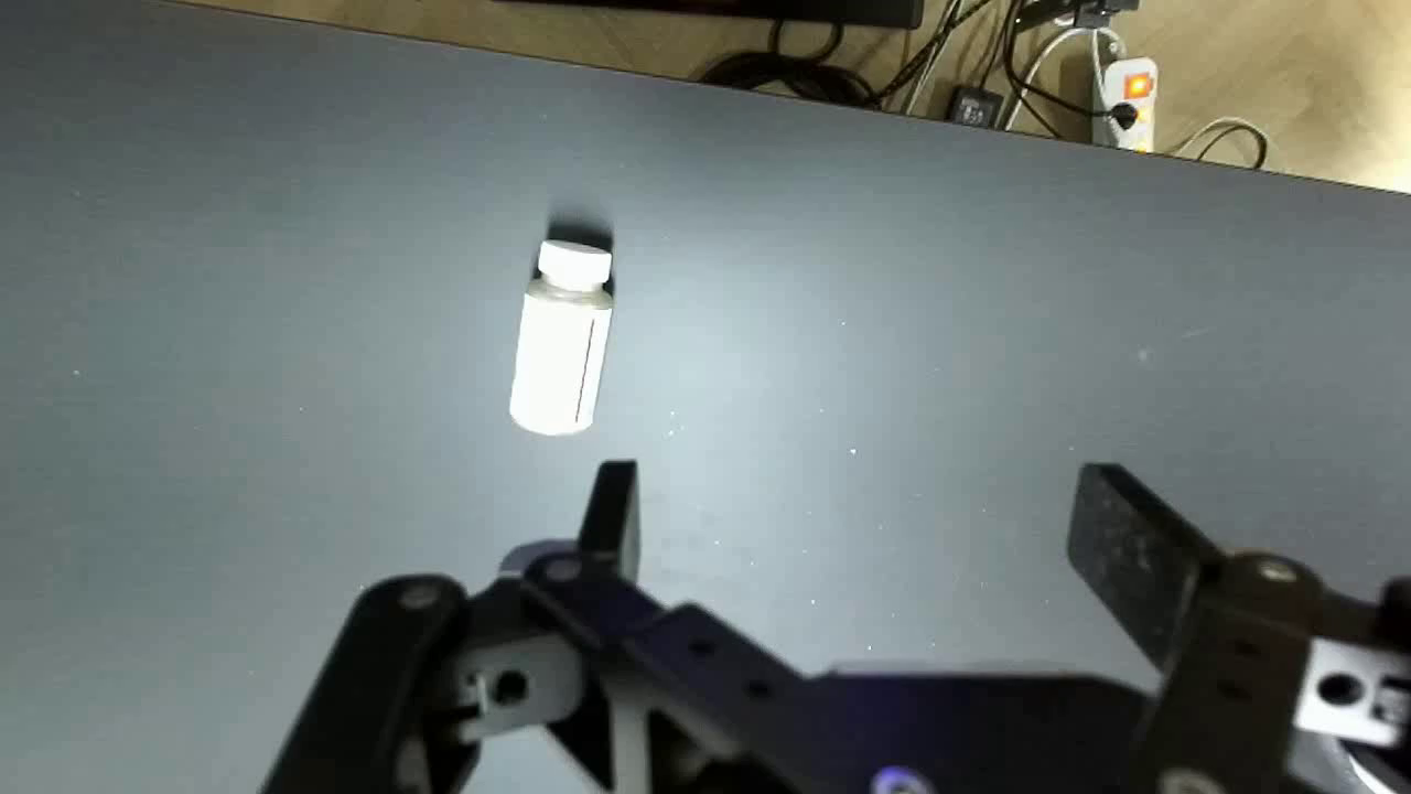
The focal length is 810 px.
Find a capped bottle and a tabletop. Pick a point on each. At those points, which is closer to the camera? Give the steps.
Capped bottle: pixel (560, 342), depth ≈ 46.6 cm
Tabletop: pixel (882, 331), depth ≈ 51.3 cm
Compare the depths: 46.6 < 51.3
Answer: capped bottle
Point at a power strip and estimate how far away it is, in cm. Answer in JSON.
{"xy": [1130, 93], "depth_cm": 123.6}
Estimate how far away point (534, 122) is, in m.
0.47
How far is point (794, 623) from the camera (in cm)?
57.8
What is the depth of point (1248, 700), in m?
0.08
